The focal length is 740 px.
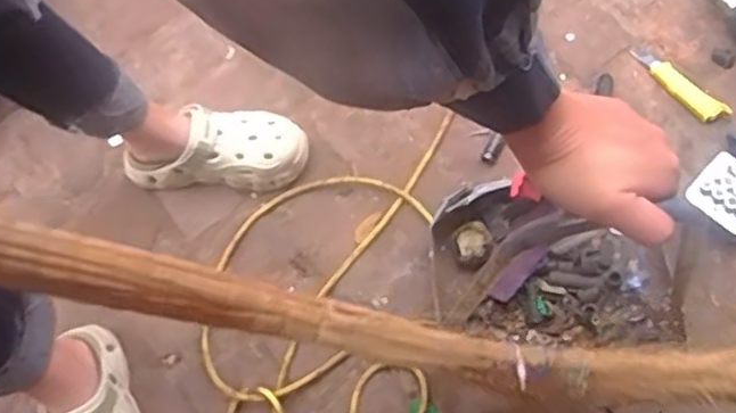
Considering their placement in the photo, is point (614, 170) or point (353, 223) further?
point (353, 223)

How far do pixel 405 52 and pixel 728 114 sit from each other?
2.738ft

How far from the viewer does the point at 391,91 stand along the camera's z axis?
0.330 metres

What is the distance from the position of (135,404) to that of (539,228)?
694mm

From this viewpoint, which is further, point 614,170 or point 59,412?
point 59,412

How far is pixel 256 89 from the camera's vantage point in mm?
1161

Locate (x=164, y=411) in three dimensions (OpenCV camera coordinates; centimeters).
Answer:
(-25.4, 25.8, 98.6)

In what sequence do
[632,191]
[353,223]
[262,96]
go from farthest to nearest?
[262,96], [353,223], [632,191]

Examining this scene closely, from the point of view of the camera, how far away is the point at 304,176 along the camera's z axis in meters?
1.075

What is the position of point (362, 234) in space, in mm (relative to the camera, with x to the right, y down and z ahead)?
(-6, 38, 1025)

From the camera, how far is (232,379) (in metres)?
0.974

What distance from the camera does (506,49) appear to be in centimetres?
34.3

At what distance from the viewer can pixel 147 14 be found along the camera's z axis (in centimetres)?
126.9

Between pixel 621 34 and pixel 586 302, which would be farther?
pixel 621 34

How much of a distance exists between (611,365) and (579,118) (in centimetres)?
20.2

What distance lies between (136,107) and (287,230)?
25.5 cm

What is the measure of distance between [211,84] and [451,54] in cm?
92.2

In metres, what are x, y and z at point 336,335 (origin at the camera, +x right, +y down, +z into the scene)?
(-0.021, 0.091, 0.538)

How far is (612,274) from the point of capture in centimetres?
91.3

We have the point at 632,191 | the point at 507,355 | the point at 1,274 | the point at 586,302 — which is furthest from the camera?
the point at 586,302

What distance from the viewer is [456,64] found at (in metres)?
0.303

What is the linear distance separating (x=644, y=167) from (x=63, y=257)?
0.351m

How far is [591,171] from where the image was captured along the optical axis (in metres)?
0.397
